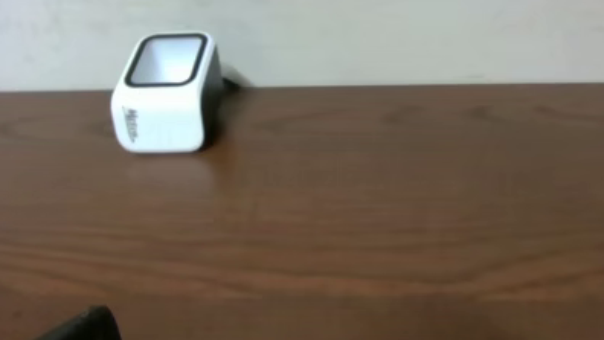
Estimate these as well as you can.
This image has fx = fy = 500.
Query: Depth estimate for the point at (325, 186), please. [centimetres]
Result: About 42.7 centimetres.
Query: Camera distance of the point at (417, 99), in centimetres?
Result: About 55.9 centimetres.
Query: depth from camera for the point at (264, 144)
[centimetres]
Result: About 50.1 centimetres.
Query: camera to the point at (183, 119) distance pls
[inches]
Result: About 18.8 inches.
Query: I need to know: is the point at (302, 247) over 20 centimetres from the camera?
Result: Yep.
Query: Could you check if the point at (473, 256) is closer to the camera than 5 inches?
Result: Nope.
